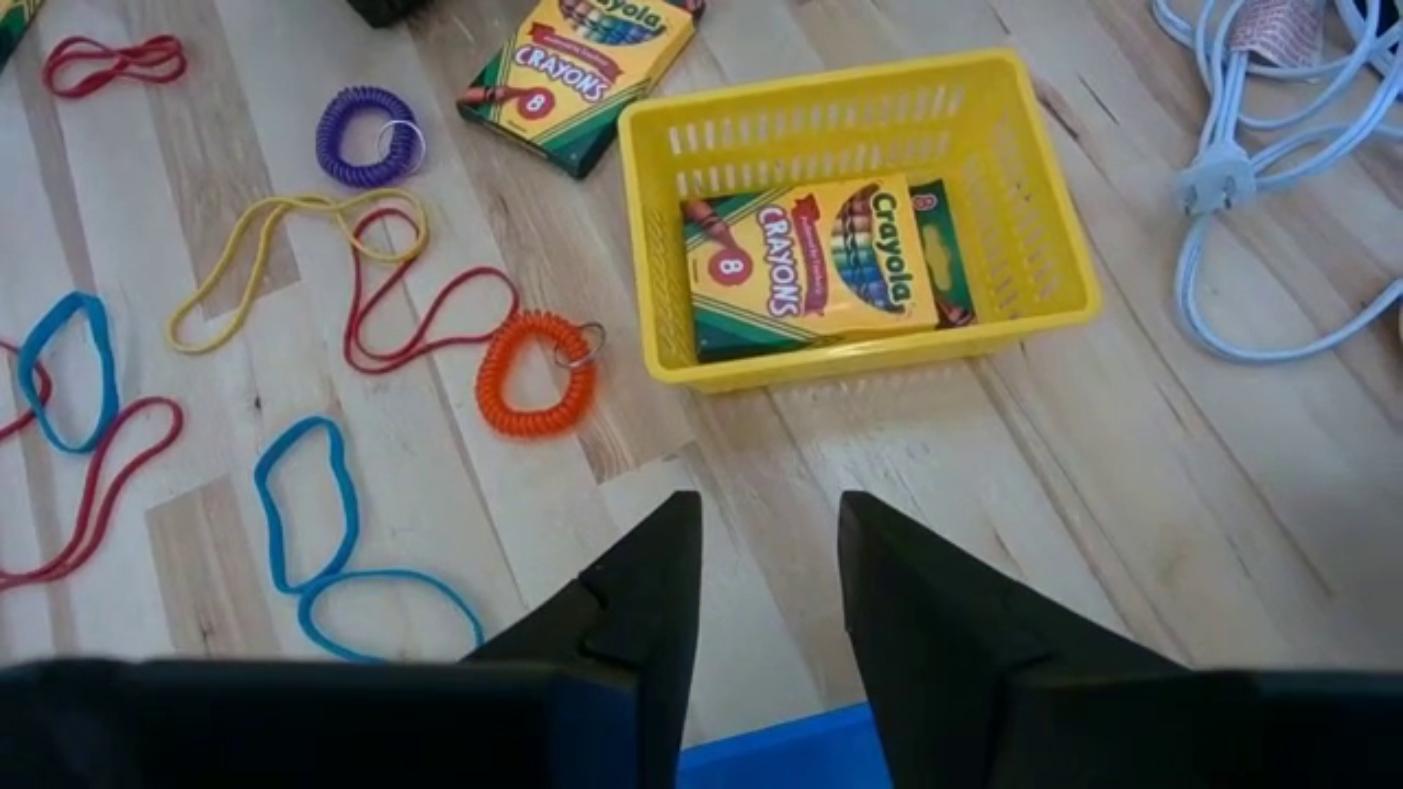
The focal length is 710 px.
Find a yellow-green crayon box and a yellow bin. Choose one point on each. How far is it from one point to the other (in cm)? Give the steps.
Yellow-green crayon box: pixel (805, 259), depth ~ 29.3 cm
Yellow bin: pixel (932, 117), depth ~ 28.6 cm
Offset across the image ~ 7.6 cm
Depth offset = 29.3 - 28.6 = 0.7 cm
Straight-line distance = sqrt(offset across the image**2 + depth offset**2) = sqrt(7.6**2 + 0.7**2) = 7.6 cm
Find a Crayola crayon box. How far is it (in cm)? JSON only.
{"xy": [586, 55], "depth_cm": 33.4}
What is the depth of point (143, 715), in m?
0.035
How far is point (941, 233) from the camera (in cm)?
30.0
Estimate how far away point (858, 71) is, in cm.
26.7
